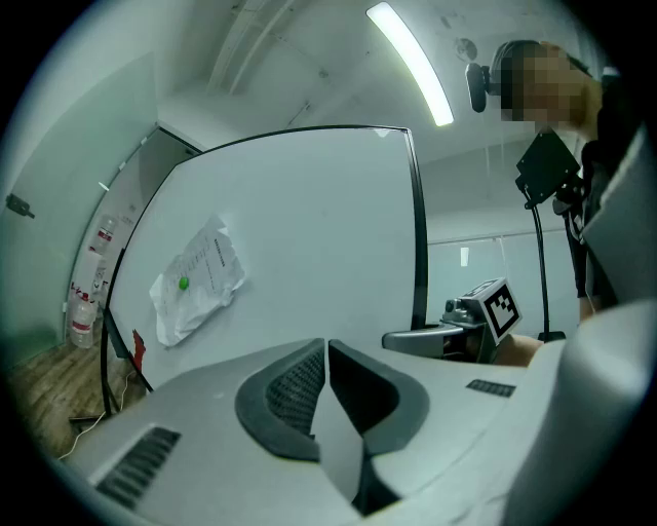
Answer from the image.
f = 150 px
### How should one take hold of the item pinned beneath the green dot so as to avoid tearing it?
Gently, by its edge

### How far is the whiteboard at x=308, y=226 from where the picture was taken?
27.5 cm

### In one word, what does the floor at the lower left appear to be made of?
Wood

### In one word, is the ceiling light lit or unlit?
Lit

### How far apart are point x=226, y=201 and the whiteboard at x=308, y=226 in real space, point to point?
24.2 cm

